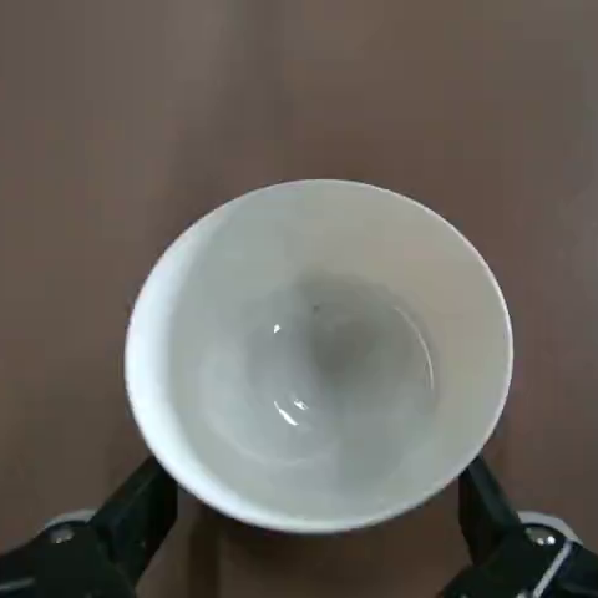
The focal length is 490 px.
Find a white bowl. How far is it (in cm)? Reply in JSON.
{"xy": [320, 341], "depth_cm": 19.0}
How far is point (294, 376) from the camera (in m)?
0.183
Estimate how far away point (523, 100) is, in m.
0.267
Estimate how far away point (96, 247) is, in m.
0.219
